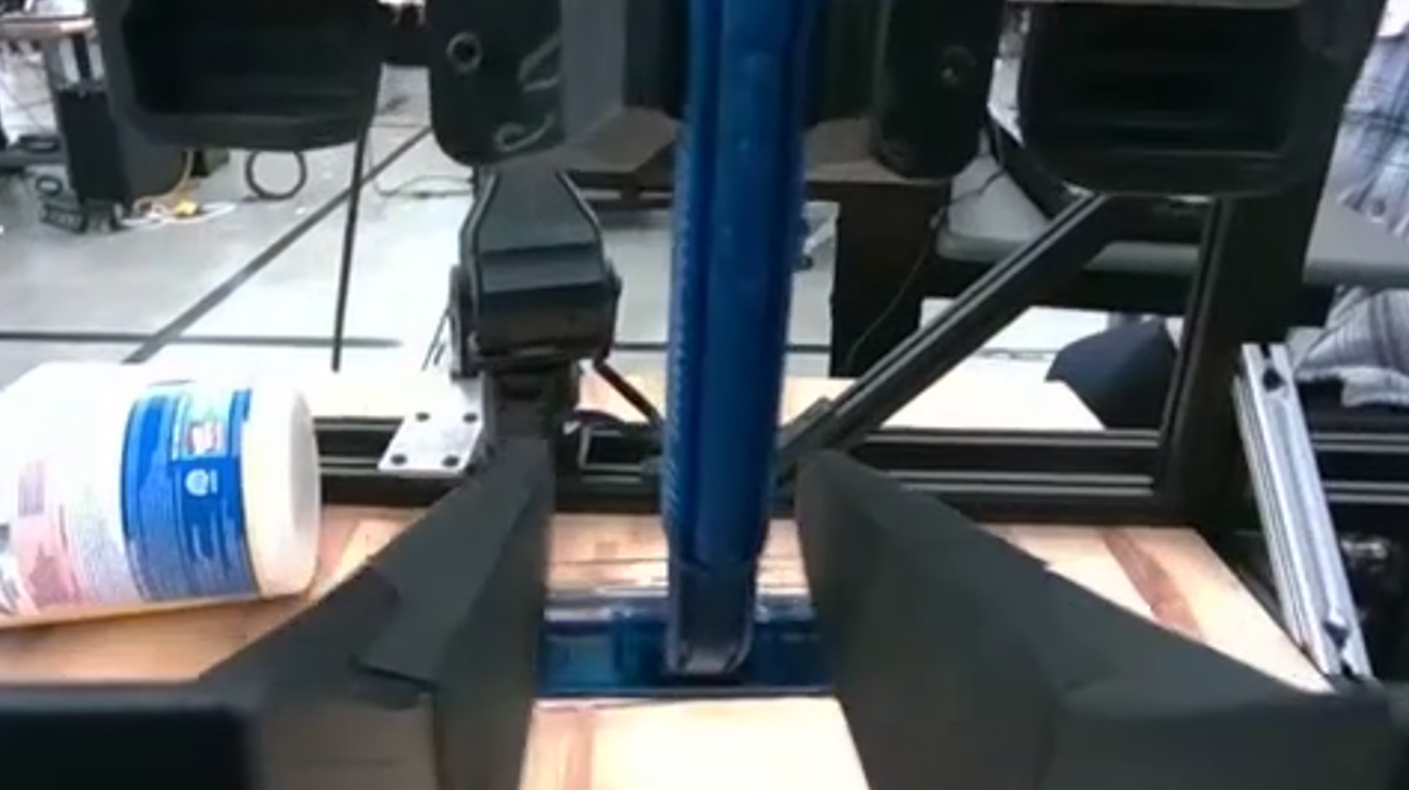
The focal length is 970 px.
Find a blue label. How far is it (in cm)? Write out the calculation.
Position in the image: (185, 533)
Edge pixels: (181, 386), (191, 597)
Apparent size = √((191 − 181)² + (597 − 386)²) = 211 px
Physical size ≈ 9.4 cm
Distance from the camera = focal length × physical size ÷ apparent size = 970 × 9.4 ÷ 211 = 43.2 cm
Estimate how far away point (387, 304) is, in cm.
303.6
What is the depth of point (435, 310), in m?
3.005
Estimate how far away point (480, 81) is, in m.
0.135
